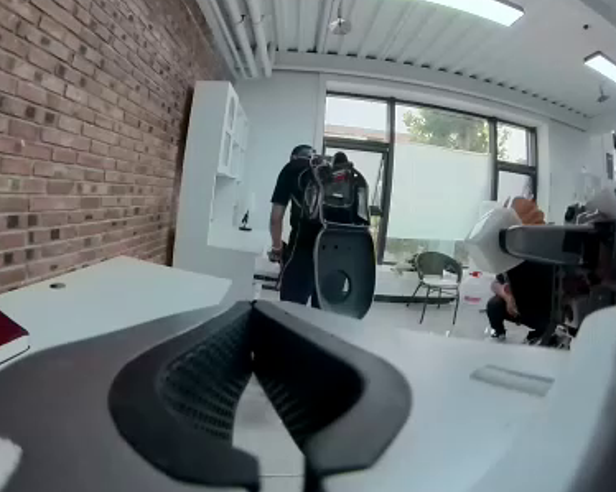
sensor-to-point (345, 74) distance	8.7 feet
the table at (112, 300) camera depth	2.3 feet
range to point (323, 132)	9.0 feet
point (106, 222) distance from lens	3.0 feet
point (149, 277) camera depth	3.1 feet
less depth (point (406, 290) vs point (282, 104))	Point (282, 104)
